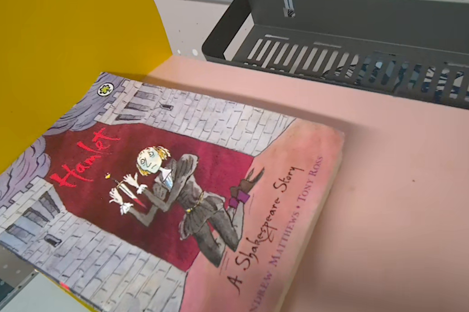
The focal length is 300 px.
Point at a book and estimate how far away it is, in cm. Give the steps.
Location: (160, 202)
Opposite edges: (97, 309), (232, 101)
Apparent span = sqrt((232 - 97)^2 + (309 - 101)^2) = 248 px
Actual span ≈ 12.7 cm
Depth = focal length * actual span / apparent span = 300 * 12.7 / 248 = 15.4 cm
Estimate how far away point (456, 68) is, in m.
0.330
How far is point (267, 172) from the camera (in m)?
0.165
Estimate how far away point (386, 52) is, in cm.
36.4
